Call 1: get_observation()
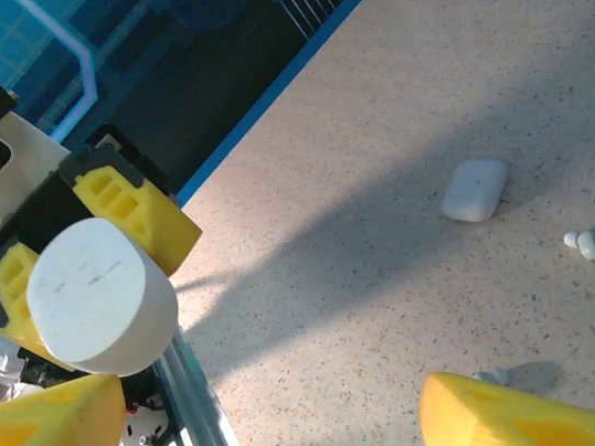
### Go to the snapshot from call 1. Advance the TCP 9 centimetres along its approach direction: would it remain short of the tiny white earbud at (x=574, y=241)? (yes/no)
Yes

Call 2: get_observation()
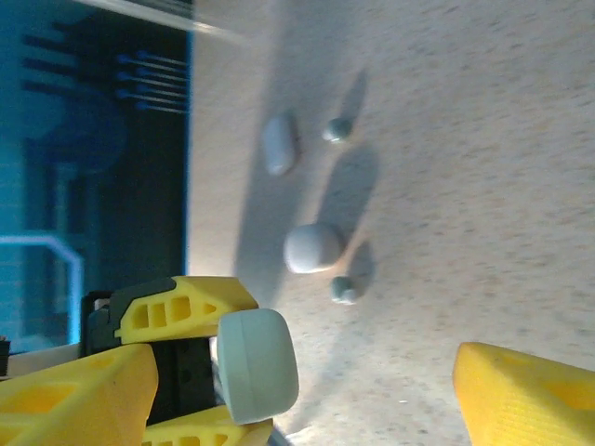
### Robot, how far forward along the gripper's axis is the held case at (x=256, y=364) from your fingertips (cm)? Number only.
1.9

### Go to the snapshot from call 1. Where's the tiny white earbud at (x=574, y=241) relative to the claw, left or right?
right

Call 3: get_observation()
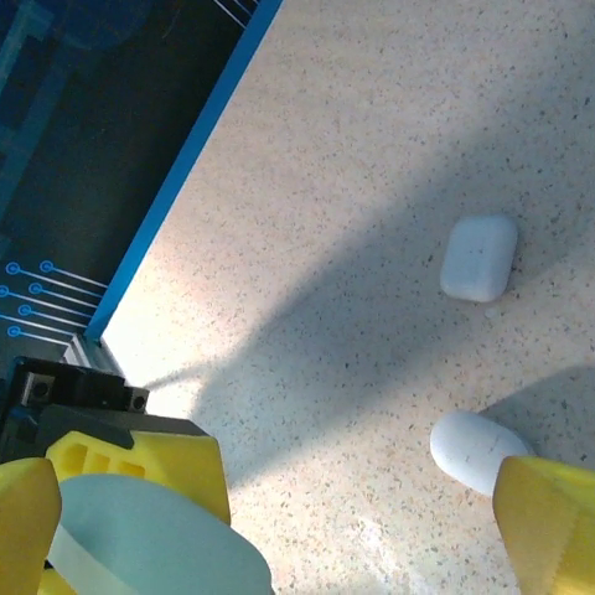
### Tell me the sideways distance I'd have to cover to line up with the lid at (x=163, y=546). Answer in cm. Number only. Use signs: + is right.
-2.3

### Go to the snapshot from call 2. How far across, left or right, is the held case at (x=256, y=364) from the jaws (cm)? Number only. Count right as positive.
-1.6

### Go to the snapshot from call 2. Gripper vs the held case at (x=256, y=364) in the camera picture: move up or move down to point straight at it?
down

